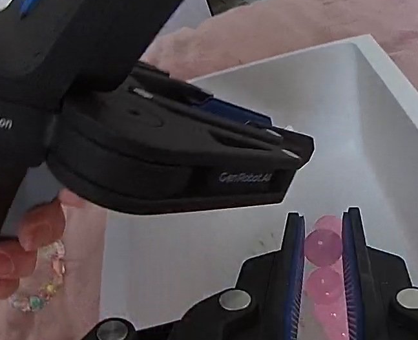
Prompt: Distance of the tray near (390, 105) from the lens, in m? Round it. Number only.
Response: 0.21

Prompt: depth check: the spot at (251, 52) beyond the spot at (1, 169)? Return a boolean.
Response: True

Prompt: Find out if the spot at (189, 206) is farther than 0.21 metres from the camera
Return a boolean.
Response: False

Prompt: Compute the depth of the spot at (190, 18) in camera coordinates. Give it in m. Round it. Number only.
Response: 1.64

